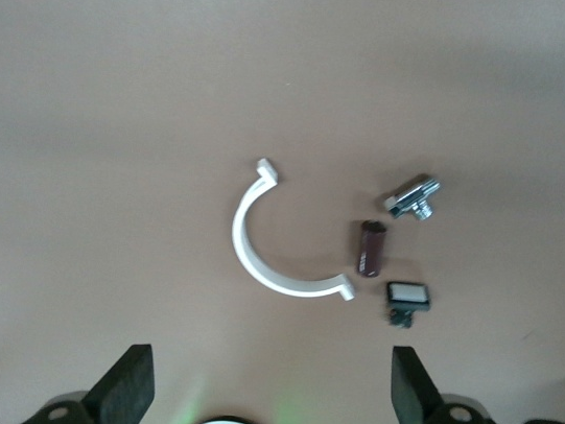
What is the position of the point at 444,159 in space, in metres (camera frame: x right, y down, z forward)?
(0.171, -0.056, 0.422)

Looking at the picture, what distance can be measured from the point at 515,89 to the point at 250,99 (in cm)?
26.2

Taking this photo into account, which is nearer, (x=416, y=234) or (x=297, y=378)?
(x=416, y=234)

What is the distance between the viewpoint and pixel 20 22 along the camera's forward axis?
1.350 feet

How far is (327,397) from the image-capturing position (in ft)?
1.97

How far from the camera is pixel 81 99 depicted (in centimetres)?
43.9

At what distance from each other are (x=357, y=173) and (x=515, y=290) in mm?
250

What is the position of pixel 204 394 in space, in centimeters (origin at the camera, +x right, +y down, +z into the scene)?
(-12.1, 28.3, 62.8)

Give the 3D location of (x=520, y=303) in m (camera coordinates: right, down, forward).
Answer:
(0.297, 0.114, 0.490)

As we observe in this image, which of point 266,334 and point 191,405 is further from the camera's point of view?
point 191,405

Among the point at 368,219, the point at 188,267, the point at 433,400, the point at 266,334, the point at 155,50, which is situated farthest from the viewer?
the point at 266,334

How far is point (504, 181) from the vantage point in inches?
16.70

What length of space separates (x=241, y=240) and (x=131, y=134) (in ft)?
0.56

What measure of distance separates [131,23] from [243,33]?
4.39 inches

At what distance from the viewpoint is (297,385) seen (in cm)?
59.7

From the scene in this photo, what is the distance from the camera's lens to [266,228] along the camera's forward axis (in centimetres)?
48.4

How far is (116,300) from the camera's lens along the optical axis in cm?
56.2

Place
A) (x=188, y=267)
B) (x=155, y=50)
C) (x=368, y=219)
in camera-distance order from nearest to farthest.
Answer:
(x=155, y=50)
(x=368, y=219)
(x=188, y=267)

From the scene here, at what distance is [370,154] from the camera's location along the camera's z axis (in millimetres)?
429

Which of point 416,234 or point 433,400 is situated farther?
point 416,234

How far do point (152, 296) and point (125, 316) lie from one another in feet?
0.20

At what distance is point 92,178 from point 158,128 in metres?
0.11

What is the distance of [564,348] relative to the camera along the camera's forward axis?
513mm
